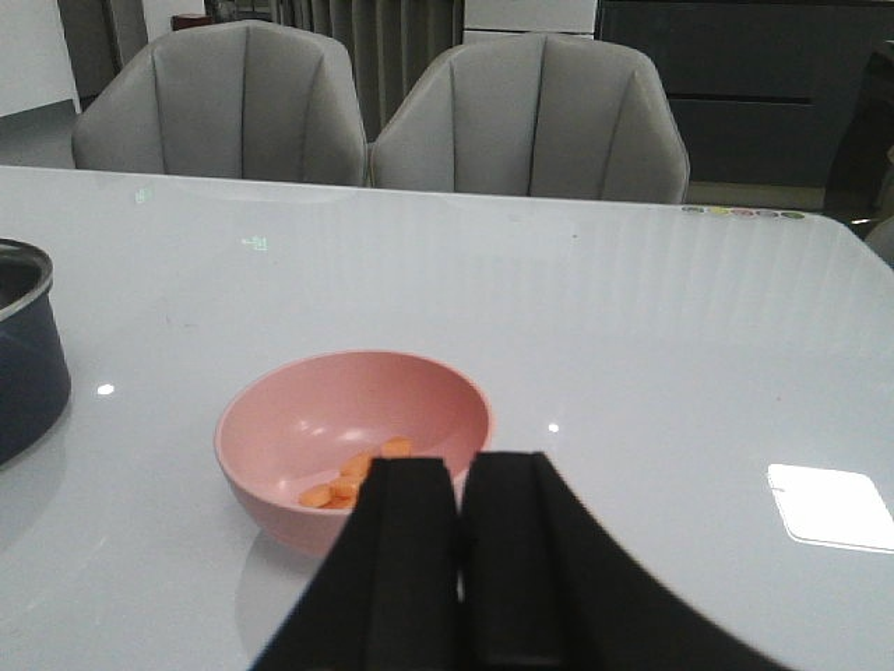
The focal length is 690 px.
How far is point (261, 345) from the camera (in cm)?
52.6
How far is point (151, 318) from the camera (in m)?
0.563
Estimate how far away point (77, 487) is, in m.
0.384
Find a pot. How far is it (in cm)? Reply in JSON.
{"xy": [35, 383], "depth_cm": 39.8}
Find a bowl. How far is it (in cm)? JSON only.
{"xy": [324, 408], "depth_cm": 40.1}
